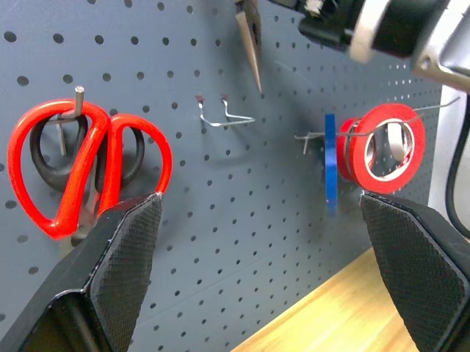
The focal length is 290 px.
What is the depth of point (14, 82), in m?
0.176
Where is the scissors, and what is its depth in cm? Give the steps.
Location: (103, 137)
Edge pixels: (13, 188), (152, 125)
Apparent size = sqrt((152 - 13)^2 + (188 - 125)^2) = 153 px
Physical size ≈ 8.8 cm
Distance = focal length * physical size / apparent size = 290 * 8.8 / 153 = 16.7 cm
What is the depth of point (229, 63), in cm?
25.9
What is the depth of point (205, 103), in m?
0.253
